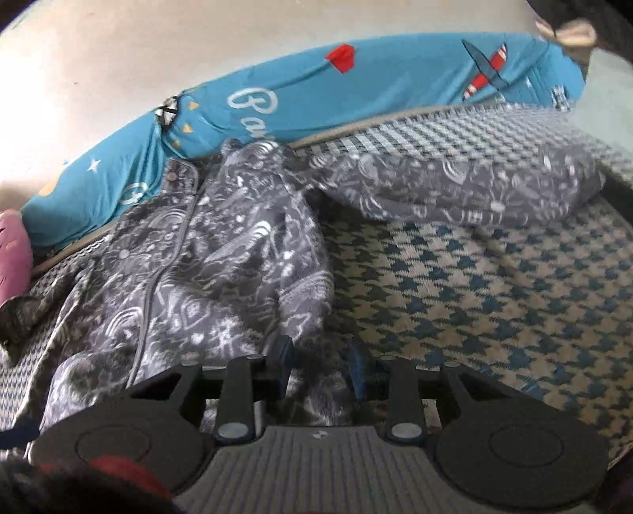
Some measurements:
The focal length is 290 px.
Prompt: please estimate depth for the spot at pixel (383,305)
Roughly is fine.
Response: About 20 centimeters from the camera.

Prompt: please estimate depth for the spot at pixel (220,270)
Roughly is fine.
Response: About 27 centimeters from the camera.

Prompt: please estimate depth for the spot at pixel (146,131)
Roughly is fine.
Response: About 44 centimeters from the camera.

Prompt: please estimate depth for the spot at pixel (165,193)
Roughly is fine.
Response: About 42 centimeters from the camera.

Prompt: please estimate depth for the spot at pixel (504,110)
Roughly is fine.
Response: About 42 centimeters from the camera.

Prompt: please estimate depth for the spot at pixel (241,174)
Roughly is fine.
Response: About 37 centimeters from the camera.

